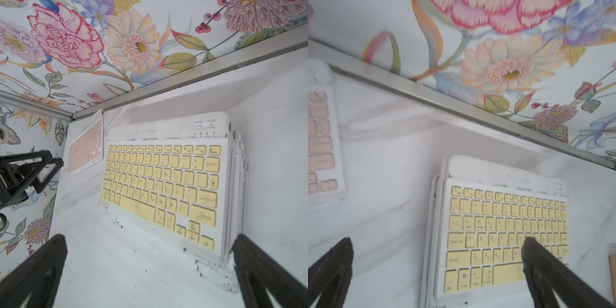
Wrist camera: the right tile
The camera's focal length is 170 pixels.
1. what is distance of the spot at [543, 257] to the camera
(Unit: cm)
8.4 cm
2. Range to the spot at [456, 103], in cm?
30.1 cm
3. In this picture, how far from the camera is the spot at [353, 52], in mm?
208 mm
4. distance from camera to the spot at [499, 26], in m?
0.192 m
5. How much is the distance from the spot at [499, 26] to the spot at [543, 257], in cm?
20.4 cm
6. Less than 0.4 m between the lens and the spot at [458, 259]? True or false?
True
